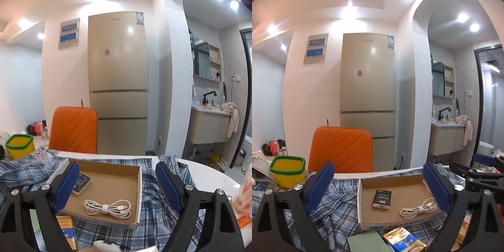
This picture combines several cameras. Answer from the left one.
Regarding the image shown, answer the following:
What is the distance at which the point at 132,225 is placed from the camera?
16.6 centimetres

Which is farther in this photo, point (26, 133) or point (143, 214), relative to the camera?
point (26, 133)

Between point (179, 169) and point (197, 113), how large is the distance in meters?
1.04

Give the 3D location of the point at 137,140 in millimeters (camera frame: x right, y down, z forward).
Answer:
(112, 140, 1120)

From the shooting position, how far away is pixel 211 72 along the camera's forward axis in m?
1.32

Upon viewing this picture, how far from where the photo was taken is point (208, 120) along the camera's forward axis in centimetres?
112.1

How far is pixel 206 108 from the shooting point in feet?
3.89

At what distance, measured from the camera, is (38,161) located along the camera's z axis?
1.114 feet

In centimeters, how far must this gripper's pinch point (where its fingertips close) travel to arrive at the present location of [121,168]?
22.8

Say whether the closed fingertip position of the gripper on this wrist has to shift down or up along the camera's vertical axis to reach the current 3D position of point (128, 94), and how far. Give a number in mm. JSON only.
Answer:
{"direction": "up", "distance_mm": 307}

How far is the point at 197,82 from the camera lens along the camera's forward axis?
140.3 centimetres

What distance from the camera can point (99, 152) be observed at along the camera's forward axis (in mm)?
1162

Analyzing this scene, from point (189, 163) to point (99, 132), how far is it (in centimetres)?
85.6

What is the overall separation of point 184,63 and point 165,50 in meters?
0.27

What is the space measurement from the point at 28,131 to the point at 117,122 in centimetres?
261.3

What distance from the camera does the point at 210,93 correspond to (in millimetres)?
1374

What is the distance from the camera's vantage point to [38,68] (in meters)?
2.35

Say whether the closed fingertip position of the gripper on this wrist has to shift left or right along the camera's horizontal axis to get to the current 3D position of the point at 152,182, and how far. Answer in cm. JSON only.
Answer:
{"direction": "right", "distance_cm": 8.4}

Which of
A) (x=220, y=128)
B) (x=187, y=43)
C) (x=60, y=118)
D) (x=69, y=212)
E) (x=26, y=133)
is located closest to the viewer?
(x=69, y=212)

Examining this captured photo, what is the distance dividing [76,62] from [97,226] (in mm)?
1662

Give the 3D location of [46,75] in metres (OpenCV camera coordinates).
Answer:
(-1.148, -0.763, 1.340)

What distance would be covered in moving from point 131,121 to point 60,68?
123.4cm

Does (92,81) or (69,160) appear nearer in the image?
(69,160)

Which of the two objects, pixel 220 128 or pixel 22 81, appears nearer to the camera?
pixel 220 128

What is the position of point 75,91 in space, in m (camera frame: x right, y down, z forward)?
(-0.670, -0.474, 1.438)

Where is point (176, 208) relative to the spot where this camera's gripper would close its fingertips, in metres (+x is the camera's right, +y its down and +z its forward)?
(0.043, 0.012, -0.067)

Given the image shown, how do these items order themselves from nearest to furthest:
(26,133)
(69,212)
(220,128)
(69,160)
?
(69,212) < (69,160) < (220,128) < (26,133)
